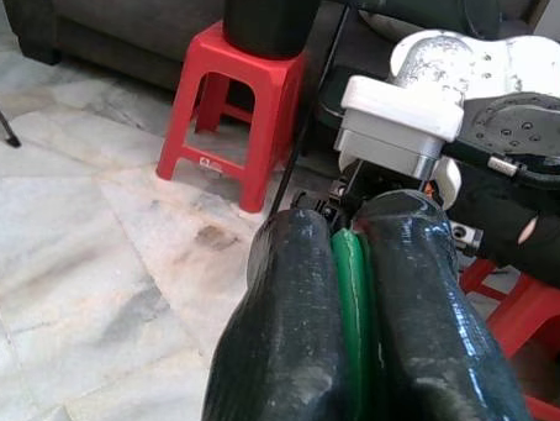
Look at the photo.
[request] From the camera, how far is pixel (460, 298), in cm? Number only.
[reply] 6.5
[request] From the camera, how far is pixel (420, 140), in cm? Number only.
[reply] 20.9
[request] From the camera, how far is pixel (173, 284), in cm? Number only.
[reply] 122.5
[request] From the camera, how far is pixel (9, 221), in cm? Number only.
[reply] 124.1
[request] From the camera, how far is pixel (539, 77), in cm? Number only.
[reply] 26.2
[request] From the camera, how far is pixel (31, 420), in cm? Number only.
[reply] 91.4
